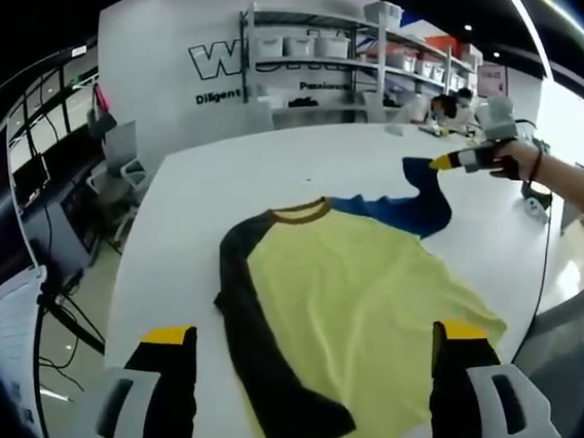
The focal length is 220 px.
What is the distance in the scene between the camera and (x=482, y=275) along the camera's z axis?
0.290 m

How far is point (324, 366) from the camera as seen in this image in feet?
0.709

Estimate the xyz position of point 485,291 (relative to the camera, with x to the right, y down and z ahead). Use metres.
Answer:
(0.345, 0.125, 0.257)

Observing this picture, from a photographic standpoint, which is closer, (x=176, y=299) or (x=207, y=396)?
(x=207, y=396)

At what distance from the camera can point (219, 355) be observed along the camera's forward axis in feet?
0.775

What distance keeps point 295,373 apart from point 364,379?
0.271ft

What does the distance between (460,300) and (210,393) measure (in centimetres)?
38.9

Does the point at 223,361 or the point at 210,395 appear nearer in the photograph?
the point at 210,395

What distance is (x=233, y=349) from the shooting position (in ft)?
0.786

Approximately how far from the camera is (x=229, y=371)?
21.6 centimetres

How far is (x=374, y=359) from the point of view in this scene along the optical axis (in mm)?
214

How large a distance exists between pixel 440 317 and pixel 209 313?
1.146 feet

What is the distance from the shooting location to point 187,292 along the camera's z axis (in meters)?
0.328

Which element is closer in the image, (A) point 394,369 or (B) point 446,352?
(B) point 446,352

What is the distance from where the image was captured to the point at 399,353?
213mm

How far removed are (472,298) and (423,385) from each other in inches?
7.18

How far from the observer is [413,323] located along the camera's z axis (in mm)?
244

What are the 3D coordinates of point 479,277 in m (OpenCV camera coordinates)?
(0.354, 0.106, 0.287)

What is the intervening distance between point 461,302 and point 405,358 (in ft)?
0.474

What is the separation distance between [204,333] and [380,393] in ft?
0.812

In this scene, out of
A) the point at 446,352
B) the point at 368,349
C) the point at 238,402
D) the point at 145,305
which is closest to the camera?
the point at 446,352

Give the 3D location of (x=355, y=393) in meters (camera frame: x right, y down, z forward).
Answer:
(0.069, 0.197, 0.180)

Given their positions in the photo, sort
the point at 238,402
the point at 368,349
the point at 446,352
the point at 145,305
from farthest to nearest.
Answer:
the point at 145,305 > the point at 368,349 > the point at 238,402 > the point at 446,352
